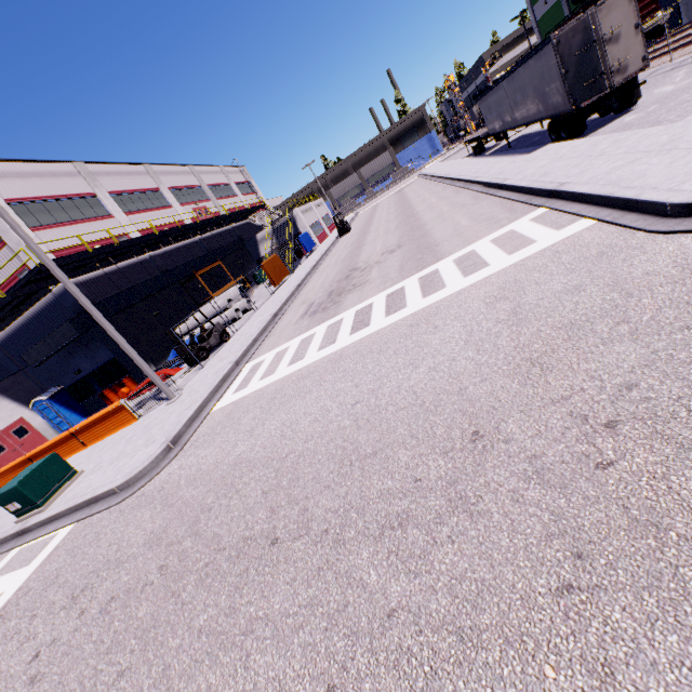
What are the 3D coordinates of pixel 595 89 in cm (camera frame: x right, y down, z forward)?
(948, -977, 1316)

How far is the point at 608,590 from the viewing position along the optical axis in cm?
225

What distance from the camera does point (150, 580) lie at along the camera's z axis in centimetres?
500

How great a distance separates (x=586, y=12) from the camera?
12500 millimetres

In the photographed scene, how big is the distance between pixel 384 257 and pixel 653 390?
1282 cm

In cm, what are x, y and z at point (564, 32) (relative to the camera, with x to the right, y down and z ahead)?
(804, -1150, 1271)

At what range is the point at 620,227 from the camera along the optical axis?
612 cm

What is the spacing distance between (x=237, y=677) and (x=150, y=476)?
6358mm

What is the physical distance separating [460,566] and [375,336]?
5608 millimetres

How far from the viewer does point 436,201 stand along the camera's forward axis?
68.4 feet

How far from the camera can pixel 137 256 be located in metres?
26.5

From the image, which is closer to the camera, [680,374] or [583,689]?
[583,689]

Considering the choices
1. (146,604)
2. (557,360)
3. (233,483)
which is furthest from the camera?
(233,483)

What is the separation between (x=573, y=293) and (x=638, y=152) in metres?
5.64

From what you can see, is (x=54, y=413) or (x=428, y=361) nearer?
(x=428, y=361)

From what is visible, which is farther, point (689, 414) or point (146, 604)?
point (146, 604)

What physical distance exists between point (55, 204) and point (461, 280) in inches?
1065

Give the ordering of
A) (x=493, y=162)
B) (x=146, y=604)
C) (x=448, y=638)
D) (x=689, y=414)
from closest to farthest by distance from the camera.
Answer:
(x=448, y=638) < (x=689, y=414) < (x=146, y=604) < (x=493, y=162)

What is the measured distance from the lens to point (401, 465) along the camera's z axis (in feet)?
13.7

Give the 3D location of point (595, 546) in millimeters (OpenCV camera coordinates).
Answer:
(1787, 1438, 2480)

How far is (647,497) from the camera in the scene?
255 cm

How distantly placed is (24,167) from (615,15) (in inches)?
1227

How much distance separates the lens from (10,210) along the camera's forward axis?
19469mm
